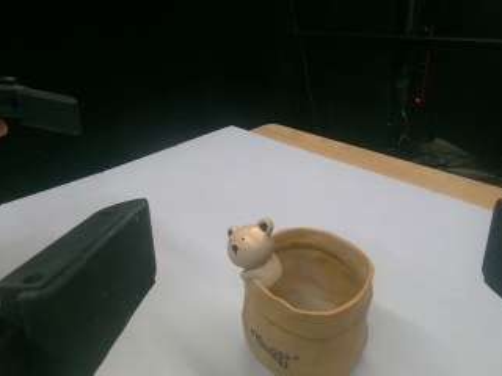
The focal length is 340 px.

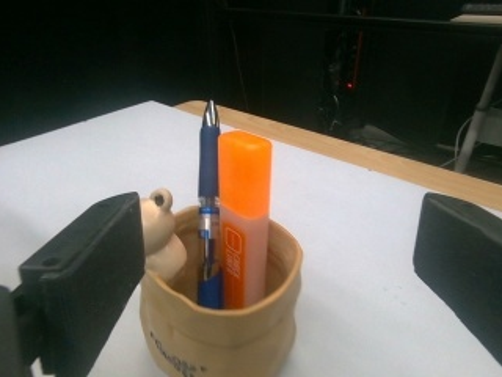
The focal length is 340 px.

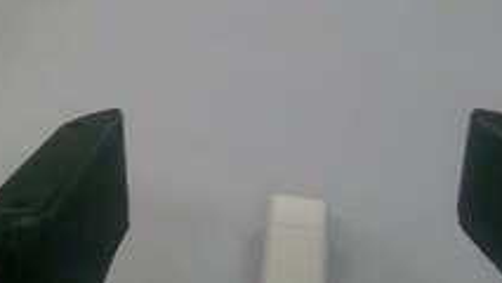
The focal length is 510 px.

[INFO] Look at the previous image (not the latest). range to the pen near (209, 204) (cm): 18.0
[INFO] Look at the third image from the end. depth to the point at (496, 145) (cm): 152.6
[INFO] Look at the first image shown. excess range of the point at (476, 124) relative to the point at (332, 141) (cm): 99.8
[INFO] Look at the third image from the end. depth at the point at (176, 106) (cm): 116.7
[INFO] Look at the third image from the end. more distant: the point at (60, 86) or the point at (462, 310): point at (60, 86)
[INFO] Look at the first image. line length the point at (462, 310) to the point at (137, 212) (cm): 26.7
